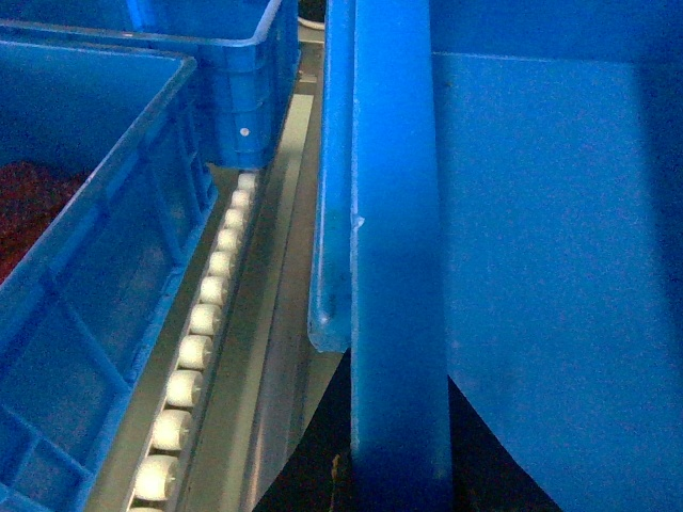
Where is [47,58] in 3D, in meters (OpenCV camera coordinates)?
(-0.302, -0.206, 0.423)

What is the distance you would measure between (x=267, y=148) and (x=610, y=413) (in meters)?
0.472

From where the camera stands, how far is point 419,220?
7.2 centimetres

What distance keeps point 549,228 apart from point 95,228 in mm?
289

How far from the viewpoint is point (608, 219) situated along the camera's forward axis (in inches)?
10.16

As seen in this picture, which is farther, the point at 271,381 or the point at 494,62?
the point at 271,381

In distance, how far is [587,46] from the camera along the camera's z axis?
0.284 m

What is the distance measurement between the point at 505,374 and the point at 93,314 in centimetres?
26.8

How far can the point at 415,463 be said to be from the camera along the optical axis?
0.063 metres

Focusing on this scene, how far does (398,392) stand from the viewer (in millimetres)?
65

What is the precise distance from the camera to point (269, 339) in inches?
15.87

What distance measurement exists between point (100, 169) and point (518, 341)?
280mm

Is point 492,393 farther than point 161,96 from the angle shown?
No

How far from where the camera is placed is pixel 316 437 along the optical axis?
2.80 inches

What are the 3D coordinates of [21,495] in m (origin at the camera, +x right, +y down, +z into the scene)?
(-0.186, 0.130, 0.241)

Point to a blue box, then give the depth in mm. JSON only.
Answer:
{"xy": [96, 267], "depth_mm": 290}

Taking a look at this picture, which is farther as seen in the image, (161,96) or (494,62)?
(161,96)

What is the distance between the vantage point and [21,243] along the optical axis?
0.410 meters
